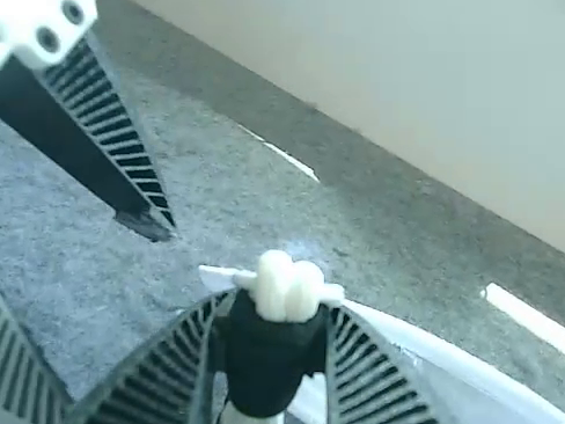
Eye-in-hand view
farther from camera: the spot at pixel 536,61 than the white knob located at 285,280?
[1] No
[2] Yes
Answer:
[2] Yes
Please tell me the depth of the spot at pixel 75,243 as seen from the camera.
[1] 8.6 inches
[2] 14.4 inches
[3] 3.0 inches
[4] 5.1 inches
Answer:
[2] 14.4 inches
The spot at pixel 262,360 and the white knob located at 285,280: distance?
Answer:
0.7 inches
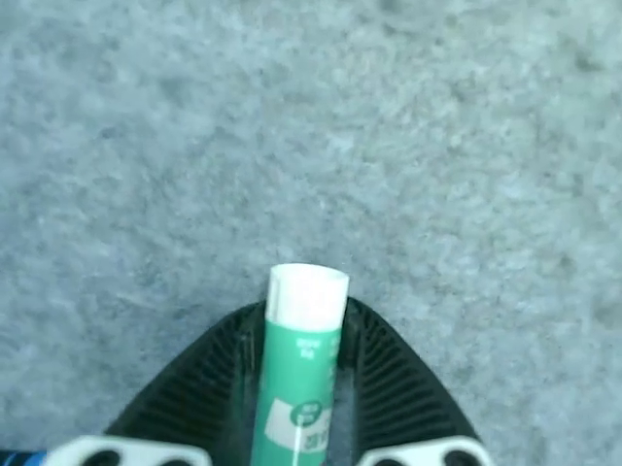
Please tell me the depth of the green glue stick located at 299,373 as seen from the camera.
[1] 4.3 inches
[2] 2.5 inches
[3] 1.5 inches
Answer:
[1] 4.3 inches
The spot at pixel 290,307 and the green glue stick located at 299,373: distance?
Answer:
0.6 inches
